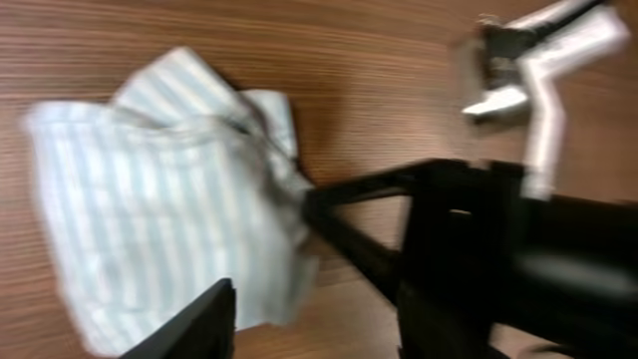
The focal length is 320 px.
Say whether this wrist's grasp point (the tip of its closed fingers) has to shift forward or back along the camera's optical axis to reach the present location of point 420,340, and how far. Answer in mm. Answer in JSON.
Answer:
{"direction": "back", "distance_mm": 23}

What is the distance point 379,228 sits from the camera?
0.754 feet

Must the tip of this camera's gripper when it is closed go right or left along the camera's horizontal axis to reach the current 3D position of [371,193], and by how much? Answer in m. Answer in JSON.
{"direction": "right", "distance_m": 0.025}

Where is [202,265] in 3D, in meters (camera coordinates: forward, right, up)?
(0.153, -0.055, -0.040)

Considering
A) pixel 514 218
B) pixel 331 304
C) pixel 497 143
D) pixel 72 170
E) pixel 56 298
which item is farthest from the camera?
pixel 497 143

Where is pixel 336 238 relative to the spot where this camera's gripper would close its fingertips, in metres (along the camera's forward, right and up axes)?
(0.063, 0.009, 0.005)

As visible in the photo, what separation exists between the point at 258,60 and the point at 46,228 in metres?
0.141

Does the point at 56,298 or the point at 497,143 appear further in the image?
the point at 497,143

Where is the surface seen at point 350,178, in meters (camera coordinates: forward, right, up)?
(0.218, 0.021, 0.002)

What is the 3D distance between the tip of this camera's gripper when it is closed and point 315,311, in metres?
0.132

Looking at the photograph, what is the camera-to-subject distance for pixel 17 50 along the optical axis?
0.150 metres

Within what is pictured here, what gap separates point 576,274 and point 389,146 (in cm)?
14.2

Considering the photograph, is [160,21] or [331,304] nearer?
[160,21]

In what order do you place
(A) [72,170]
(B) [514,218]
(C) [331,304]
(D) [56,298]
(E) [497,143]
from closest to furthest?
(B) [514,218] < (A) [72,170] < (D) [56,298] < (C) [331,304] < (E) [497,143]

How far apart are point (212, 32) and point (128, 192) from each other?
99 millimetres

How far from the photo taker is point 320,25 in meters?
0.203

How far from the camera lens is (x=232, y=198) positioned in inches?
6.02

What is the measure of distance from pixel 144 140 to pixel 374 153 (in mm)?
141

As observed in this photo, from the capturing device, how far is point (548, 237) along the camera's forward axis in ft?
0.344

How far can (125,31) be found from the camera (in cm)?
16.5

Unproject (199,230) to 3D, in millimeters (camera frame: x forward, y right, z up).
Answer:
(152, -56, -24)

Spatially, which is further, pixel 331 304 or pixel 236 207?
pixel 331 304

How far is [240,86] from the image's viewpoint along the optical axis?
7.39 inches

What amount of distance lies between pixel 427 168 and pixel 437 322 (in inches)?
2.88

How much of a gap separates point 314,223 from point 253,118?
6.5 cm

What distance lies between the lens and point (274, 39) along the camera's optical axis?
0.632 ft

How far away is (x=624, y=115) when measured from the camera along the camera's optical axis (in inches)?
12.88
